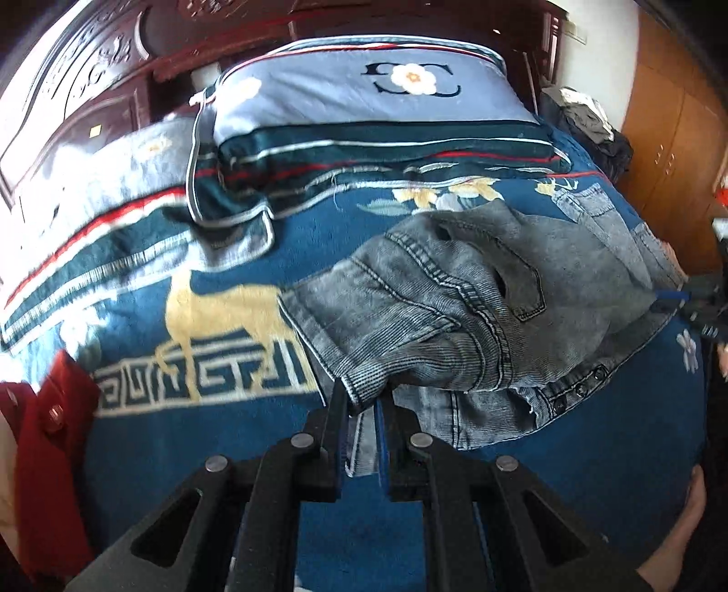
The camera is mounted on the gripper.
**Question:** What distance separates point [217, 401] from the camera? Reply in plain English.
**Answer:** The camera is separated from point [217, 401] by 21.0 cm.

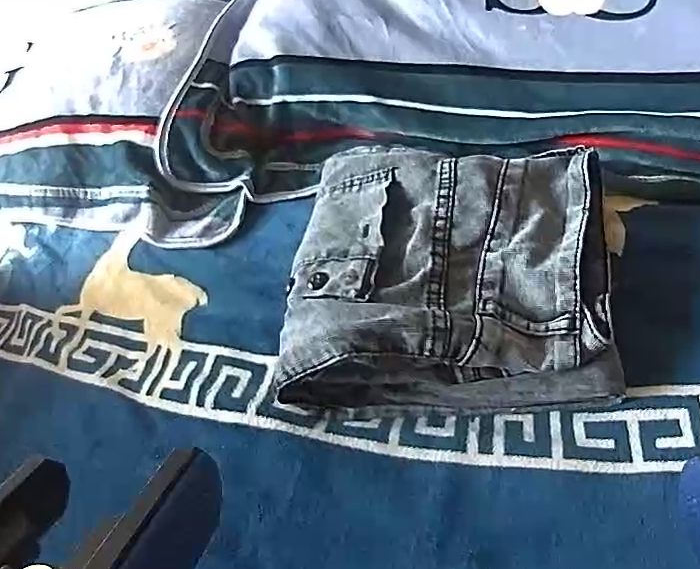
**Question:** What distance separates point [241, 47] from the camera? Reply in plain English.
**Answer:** The camera is separated from point [241, 47] by 62.6 cm.

